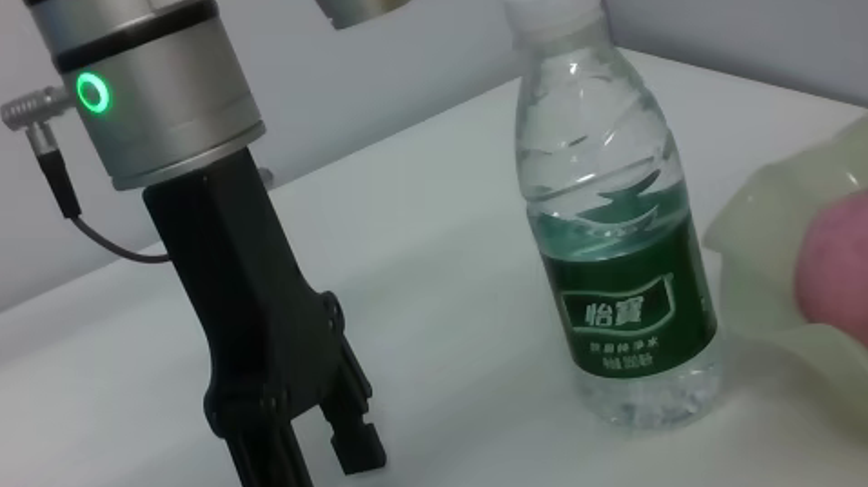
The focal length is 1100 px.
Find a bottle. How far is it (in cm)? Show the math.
Pixel: (600, 169)
Opposite edges: (529, 217), (683, 179)
Apparent span = sqrt((683 - 529)**2 + (217 - 179)**2) = 159 px
True span ~ 5.6 cm
Distance = focal length * true span / apparent span = 1100 * 5.6 / 159 = 38.7 cm
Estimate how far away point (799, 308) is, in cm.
42.4
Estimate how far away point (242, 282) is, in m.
0.35
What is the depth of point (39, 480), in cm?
55.7
